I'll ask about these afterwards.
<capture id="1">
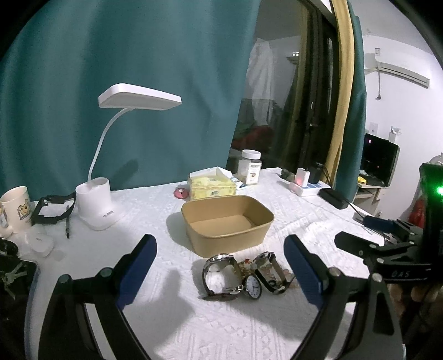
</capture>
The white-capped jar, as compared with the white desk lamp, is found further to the right in the image.
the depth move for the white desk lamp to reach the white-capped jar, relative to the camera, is farther
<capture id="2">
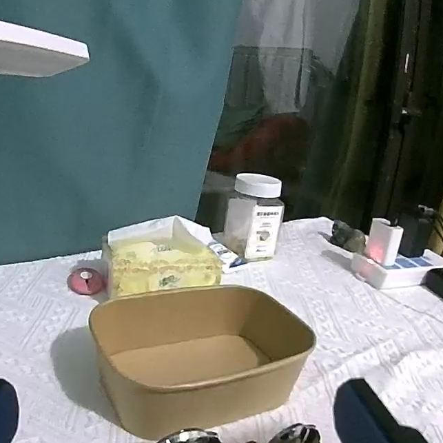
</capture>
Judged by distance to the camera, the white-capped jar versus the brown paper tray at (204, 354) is farther.
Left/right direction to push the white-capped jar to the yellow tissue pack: left.
